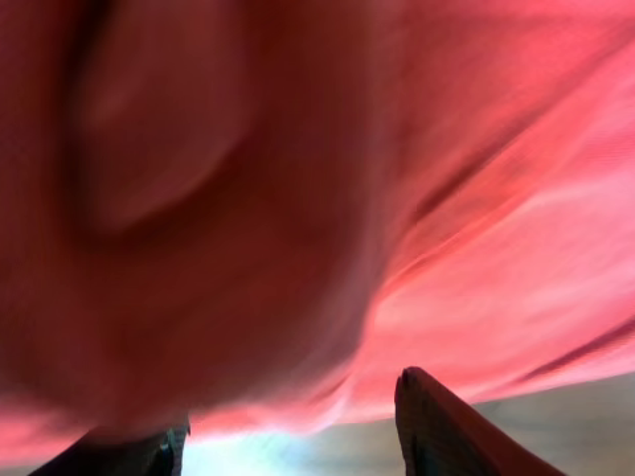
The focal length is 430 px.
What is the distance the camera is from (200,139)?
9.5 centimetres

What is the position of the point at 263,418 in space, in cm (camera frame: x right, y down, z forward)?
(-1.8, 6.1, 14.5)

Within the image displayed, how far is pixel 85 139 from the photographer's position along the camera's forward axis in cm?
9.0

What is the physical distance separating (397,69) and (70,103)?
0.073 meters

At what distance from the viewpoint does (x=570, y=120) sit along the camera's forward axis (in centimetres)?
12.3

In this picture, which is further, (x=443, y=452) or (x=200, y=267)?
(x=200, y=267)

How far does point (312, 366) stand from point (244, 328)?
0.108ft

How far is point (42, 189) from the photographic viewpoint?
9.0 centimetres

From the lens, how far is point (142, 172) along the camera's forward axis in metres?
0.095

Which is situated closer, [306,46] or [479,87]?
[306,46]

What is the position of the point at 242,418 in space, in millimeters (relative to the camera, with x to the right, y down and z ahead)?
(-25, 61, 143)

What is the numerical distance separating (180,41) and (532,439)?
0.714 ft

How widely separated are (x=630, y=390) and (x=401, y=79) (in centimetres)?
19.5

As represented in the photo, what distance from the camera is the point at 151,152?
9.4cm

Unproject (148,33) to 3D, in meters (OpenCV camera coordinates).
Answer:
(-0.033, -0.040, 0.082)

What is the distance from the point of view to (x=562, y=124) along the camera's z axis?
0.123m

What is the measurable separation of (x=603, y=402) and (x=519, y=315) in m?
0.091

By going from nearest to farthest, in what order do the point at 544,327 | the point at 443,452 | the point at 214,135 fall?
the point at 443,452, the point at 214,135, the point at 544,327

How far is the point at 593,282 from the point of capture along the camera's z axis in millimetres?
160

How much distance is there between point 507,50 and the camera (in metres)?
0.108

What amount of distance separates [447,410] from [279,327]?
5.9cm

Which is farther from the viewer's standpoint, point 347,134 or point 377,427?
point 377,427

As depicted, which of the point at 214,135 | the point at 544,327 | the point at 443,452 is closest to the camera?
the point at 443,452
